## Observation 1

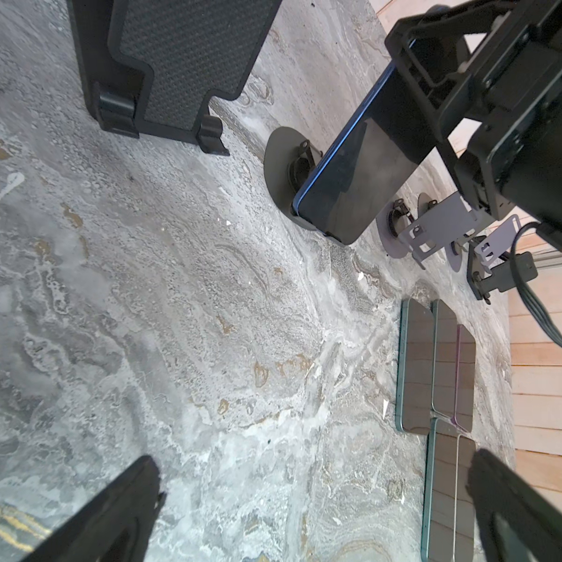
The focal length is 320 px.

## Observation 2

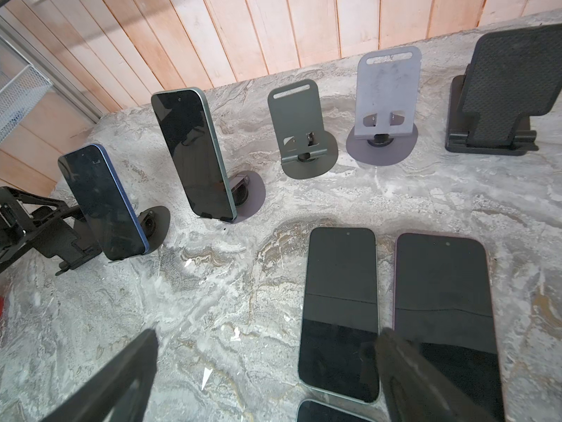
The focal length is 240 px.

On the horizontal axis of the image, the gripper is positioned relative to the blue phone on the right.
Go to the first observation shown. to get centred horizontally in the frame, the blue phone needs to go left.
